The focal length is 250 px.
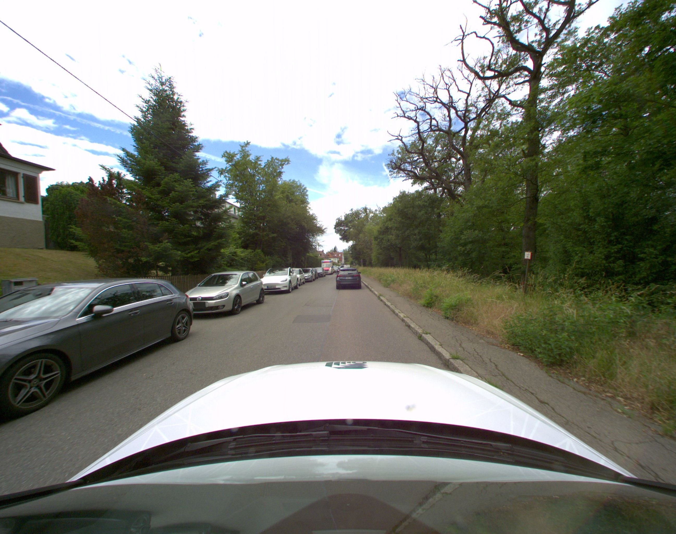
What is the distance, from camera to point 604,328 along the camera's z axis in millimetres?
3421

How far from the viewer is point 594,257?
7379 millimetres

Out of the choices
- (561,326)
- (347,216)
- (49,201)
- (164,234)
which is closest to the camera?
(561,326)

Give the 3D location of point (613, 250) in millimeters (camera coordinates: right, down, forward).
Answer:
(7744, -408, 7235)

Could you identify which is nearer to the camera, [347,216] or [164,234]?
[164,234]

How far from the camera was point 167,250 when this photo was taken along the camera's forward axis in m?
9.85

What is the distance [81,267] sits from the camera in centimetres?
1189

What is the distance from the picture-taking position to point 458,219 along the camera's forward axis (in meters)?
17.3

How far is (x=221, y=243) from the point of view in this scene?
12493mm

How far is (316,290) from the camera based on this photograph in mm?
16168

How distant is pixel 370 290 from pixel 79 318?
1343cm

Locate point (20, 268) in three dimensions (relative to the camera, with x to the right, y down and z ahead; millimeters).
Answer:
(-12305, 101, 9658)

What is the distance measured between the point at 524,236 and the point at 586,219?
6.49 metres

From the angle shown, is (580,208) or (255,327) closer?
(255,327)

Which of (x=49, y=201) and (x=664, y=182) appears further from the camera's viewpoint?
(x=49, y=201)

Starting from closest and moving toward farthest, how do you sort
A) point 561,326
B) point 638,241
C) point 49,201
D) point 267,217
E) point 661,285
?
point 561,326
point 661,285
point 638,241
point 49,201
point 267,217

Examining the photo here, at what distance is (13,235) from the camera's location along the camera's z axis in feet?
41.6

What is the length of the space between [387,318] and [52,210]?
17.6 m

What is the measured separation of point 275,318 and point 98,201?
28.1ft

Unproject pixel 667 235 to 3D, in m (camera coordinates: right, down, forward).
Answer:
(9.45, -0.87, 7.35)

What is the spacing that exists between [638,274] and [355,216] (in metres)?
72.3

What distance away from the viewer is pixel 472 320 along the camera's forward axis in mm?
5931

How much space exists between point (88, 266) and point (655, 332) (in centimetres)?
1855
